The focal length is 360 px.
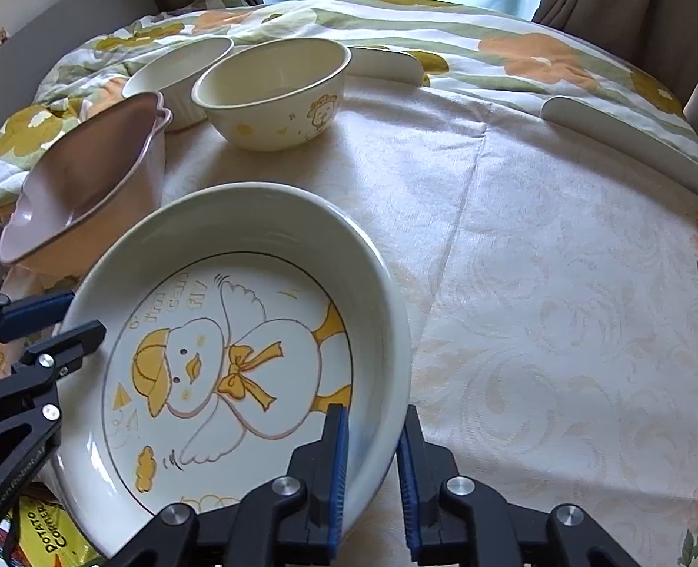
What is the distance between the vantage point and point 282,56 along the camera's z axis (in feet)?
0.816

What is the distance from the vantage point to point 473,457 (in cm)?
13.9

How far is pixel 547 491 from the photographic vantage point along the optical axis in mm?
125

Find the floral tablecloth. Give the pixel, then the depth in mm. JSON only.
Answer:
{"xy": [602, 307], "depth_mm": 168}

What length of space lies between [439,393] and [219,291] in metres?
0.113

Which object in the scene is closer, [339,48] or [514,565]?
[514,565]

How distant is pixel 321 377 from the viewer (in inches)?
5.25

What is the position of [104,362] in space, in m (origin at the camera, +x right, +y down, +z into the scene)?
(-0.126, 0.036, 0.151)

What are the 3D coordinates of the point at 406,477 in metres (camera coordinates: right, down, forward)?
(0.013, 0.046, 0.076)

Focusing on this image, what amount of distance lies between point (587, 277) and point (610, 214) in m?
0.065

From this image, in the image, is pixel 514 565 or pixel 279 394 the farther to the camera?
pixel 279 394

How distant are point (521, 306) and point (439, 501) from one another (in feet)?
0.433

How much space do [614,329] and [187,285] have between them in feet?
0.753

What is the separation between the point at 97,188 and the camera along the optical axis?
10.18 inches

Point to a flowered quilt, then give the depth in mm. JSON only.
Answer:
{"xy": [484, 47], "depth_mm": 665}

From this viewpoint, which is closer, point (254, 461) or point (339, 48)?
point (254, 461)

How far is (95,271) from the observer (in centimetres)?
15.3

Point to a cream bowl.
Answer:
[272, 95]

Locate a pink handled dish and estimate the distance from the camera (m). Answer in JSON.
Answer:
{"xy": [83, 171], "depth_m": 0.246}

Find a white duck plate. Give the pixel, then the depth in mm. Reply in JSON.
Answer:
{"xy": [249, 360], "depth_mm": 146}

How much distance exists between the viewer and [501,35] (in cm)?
68.3

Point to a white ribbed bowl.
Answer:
(178, 76)

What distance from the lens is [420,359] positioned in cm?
16.4
